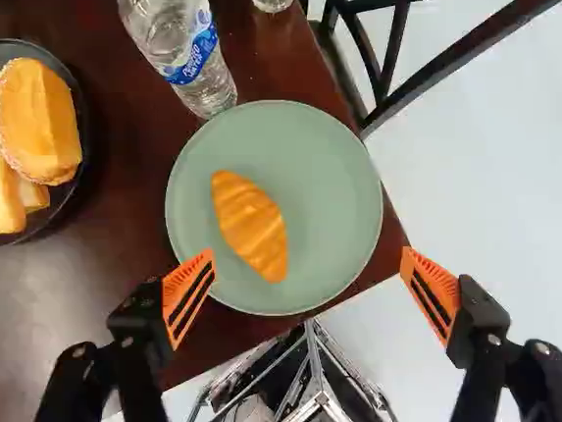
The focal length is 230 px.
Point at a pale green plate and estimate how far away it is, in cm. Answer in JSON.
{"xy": [329, 168], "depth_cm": 29.4}
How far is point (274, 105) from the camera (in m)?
0.29
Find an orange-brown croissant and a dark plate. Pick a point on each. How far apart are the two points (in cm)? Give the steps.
Orange-brown croissant: at (249, 225), depth ≈ 25.0 cm
Dark plate: at (80, 113), depth ≈ 27.8 cm
Difference in the image plane ≈ 24.9 cm
Depth difference = 27.8 - 25.0 = 2.8 cm
Distance = sqrt(difference in the image plane^2 + depth difference^2) = sqrt(24.9^2 + 2.8^2) = 25.1 cm
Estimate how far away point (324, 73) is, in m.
0.31
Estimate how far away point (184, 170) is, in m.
0.27
